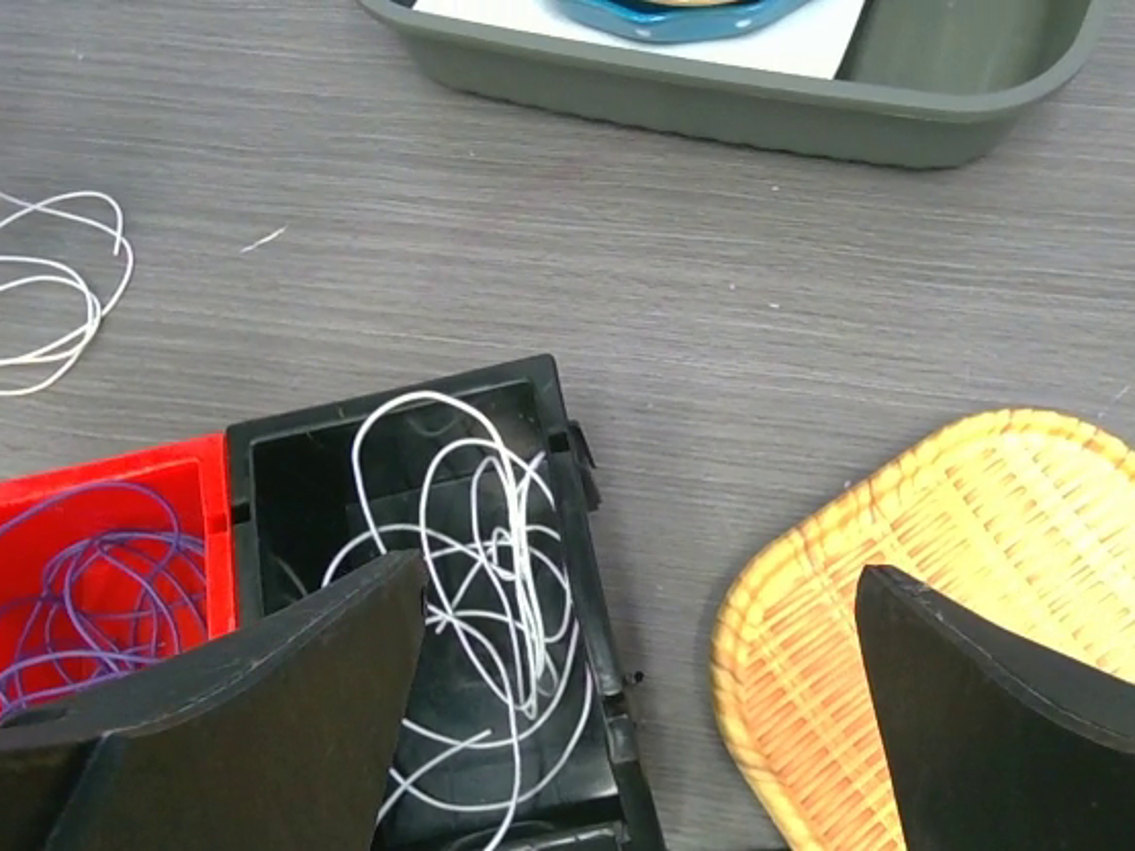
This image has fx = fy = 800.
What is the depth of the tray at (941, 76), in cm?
37.3
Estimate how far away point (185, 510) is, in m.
0.305
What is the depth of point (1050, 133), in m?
0.387
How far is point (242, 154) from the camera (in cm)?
41.4
